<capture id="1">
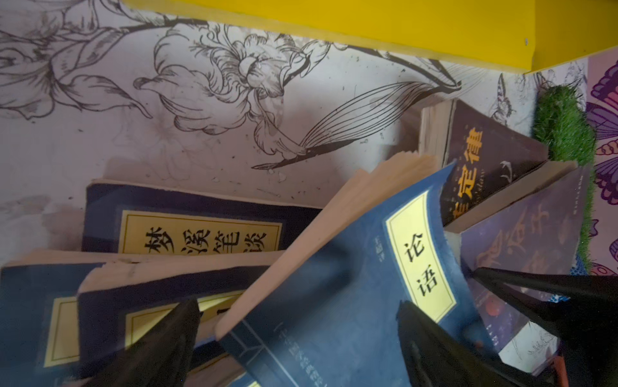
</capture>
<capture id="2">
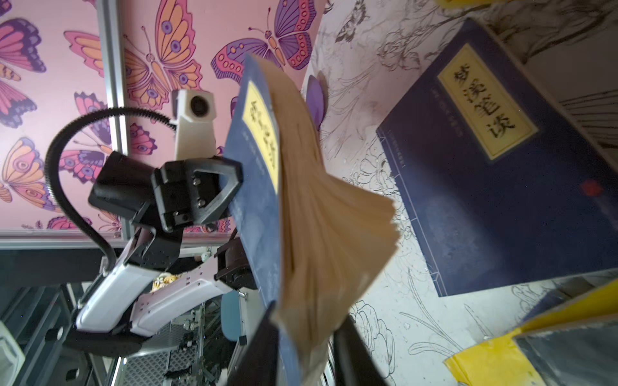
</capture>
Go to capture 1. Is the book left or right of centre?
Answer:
Right.
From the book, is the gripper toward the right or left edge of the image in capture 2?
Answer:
Left.
